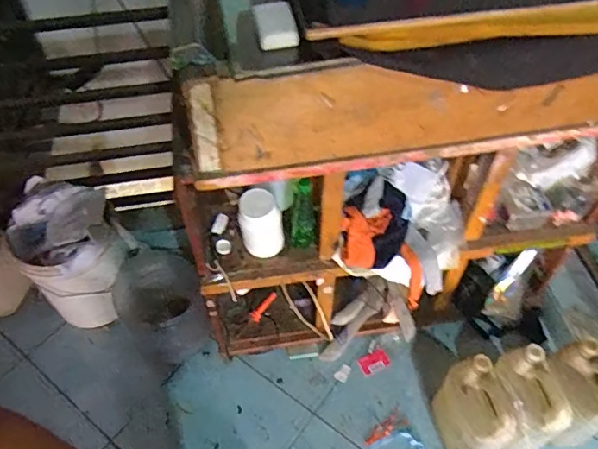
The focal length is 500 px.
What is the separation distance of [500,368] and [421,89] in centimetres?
76.3

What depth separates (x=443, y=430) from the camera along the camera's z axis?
1313 millimetres

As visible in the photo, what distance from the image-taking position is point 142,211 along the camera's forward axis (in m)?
1.645

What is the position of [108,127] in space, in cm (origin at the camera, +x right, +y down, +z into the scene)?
(-55.5, -28.3, 142.3)

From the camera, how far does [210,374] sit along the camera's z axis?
1461 millimetres

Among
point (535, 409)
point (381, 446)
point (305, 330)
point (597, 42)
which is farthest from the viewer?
point (305, 330)

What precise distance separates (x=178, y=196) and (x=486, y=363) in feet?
2.555

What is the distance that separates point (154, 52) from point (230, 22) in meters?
0.246

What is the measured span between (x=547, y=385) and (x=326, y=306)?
1.775 feet

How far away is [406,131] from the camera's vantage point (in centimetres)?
90.8

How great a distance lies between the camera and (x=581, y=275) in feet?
5.036

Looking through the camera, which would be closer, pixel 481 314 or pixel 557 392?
pixel 557 392

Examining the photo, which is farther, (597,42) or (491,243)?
(491,243)

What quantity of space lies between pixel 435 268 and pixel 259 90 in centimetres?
65.6

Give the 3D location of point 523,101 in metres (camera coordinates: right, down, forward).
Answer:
(0.388, -0.214, 0.905)

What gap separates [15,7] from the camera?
1.123m

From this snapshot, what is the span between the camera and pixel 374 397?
143.6cm

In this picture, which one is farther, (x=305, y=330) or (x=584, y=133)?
(x=305, y=330)

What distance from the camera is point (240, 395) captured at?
143.7 cm

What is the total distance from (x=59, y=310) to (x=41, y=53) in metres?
0.715

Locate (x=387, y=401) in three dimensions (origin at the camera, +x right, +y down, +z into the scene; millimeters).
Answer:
(245, 497, 1429)

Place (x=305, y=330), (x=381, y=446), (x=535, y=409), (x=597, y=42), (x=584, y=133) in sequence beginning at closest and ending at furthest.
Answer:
(x=597, y=42) → (x=584, y=133) → (x=535, y=409) → (x=381, y=446) → (x=305, y=330)

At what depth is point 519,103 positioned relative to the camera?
2.980 ft
